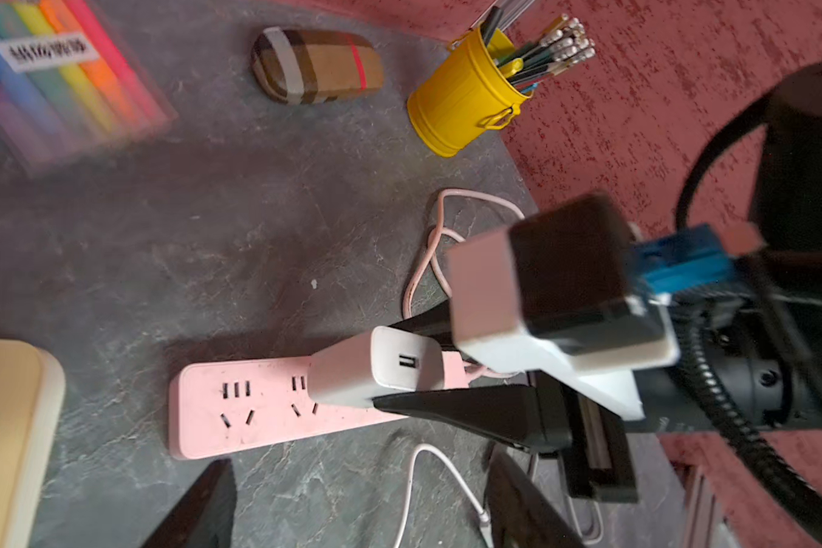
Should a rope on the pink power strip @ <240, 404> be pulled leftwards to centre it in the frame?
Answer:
No.
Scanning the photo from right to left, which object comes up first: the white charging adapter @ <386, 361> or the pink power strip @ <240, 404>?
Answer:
The white charging adapter.
